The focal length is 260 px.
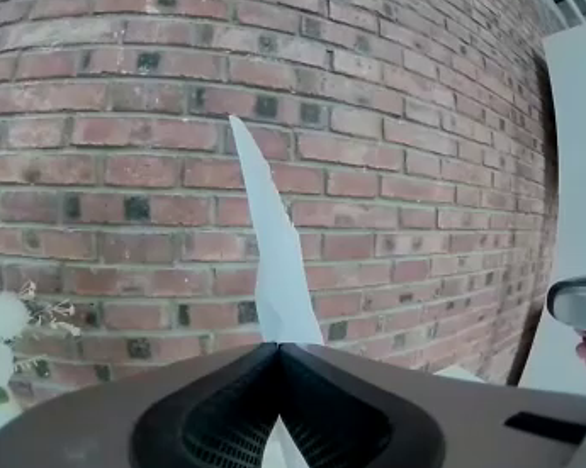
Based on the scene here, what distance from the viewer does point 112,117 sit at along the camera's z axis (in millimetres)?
306

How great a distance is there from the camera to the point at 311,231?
0.447 meters

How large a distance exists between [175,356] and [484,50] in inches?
44.22

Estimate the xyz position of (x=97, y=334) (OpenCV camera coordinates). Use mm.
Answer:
(-314, 171, 338)

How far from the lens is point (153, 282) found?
36.3 centimetres

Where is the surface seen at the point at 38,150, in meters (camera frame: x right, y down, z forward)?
(-0.382, -0.123, 0.269)

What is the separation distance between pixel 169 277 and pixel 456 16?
0.970m

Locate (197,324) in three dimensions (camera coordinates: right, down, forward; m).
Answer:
(-0.155, 0.153, 0.397)

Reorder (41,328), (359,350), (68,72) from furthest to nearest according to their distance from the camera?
(359,350) > (41,328) > (68,72)

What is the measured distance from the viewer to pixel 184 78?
13.17 inches

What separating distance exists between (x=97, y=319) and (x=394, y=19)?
839 millimetres

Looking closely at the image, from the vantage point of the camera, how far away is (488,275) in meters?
0.677

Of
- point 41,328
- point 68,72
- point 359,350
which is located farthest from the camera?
point 359,350

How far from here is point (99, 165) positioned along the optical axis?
1.016 feet

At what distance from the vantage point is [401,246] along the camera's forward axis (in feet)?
1.729

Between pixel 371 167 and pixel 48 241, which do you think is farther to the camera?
pixel 371 167

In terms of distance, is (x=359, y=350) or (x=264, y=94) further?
(x=359, y=350)

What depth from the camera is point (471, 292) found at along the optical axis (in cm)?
65.2

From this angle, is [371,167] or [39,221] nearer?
[39,221]

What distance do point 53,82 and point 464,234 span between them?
2.990ft

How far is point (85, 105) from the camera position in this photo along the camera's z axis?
0.287 m

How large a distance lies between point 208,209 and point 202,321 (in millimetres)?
186

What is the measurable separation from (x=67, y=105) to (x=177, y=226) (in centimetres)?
26.0
